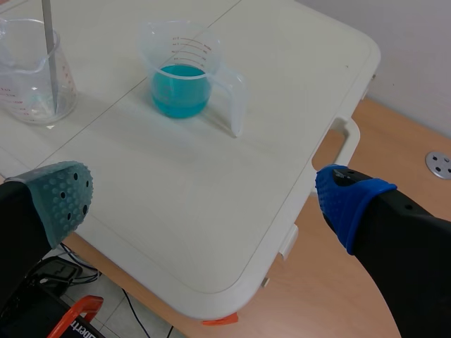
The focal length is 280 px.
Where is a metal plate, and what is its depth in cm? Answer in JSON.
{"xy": [437, 161], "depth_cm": 65.6}
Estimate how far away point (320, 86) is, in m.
0.438
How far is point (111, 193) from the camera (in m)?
0.310
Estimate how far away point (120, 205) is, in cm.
30.5
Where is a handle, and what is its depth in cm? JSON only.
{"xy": [229, 79], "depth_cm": 31.8}
